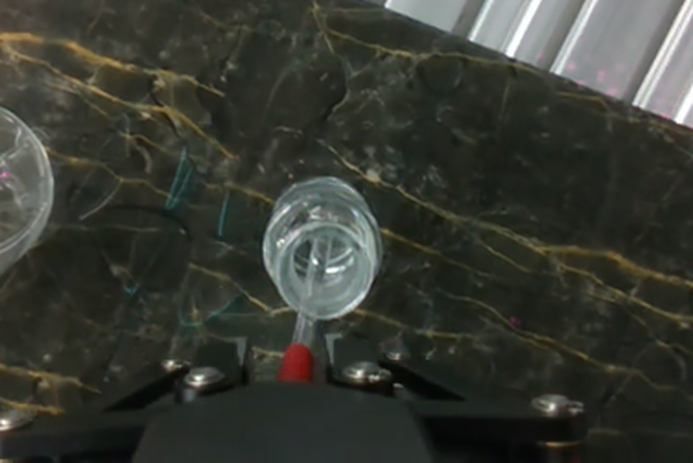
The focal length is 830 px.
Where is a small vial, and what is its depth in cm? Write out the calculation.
Location: (323, 242)
Edges: (290, 189), (355, 305)
Size in pixels = √((355 − 290)² + (305 − 189)²) = 133 px
Real size ≈ 5.8 cm
Distance = focal length × real size / size in pixels = 830 × 5.8 / 133 = 36.2 cm
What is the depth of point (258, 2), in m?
0.361
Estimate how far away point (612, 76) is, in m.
0.366
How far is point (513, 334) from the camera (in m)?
0.376
